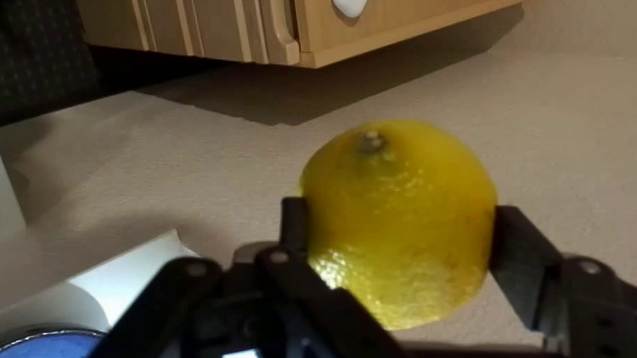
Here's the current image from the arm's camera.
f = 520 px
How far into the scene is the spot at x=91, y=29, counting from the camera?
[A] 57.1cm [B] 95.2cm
[B] 95.2cm
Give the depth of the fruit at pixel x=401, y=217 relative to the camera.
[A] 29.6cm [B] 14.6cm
[B] 14.6cm
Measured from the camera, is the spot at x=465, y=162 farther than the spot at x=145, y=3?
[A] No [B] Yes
[A] No
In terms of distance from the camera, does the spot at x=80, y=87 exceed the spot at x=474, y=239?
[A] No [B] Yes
[B] Yes
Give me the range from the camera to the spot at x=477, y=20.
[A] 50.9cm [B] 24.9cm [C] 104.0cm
[C] 104.0cm
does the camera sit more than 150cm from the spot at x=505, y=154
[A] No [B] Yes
[A] No
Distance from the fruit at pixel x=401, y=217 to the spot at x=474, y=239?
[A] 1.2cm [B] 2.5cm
[B] 2.5cm
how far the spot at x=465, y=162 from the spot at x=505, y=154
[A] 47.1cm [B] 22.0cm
[A] 47.1cm
